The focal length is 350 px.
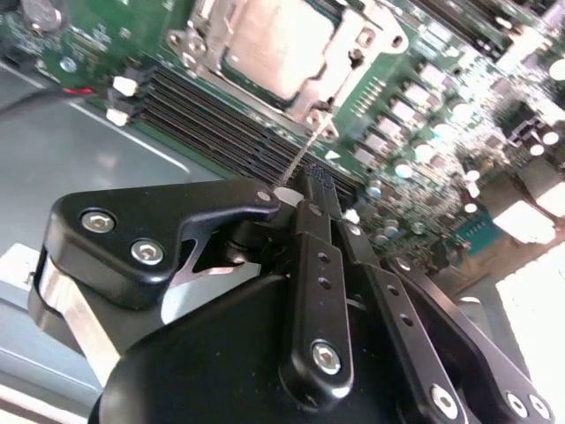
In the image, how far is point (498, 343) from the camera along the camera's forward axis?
16.7cm

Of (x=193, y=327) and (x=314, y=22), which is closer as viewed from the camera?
(x=193, y=327)

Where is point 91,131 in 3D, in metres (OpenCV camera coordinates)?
(-0.109, -0.045, 0.199)

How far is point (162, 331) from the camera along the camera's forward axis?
6.3 centimetres

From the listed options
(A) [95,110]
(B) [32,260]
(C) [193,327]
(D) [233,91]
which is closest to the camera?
(C) [193,327]

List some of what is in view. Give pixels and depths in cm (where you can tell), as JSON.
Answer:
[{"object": "cpu cover", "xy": [351, 64], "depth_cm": 16.6}, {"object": "thin wire locking lever", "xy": [305, 150]}]

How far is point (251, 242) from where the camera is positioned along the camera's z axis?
0.112 metres

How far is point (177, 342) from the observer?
0.200 ft

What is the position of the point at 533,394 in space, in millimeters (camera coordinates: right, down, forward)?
(61, 45, 84)

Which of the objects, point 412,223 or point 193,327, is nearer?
point 193,327

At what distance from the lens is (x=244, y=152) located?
20.9 cm

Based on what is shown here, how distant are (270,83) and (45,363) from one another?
149 mm

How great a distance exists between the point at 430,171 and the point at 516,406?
0.459 ft

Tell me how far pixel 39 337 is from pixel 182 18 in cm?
15.3

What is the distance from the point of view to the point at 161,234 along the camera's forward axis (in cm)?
7.9

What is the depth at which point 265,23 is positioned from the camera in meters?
0.158

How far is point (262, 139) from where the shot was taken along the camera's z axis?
7.92 inches

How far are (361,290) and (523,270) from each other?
130 millimetres
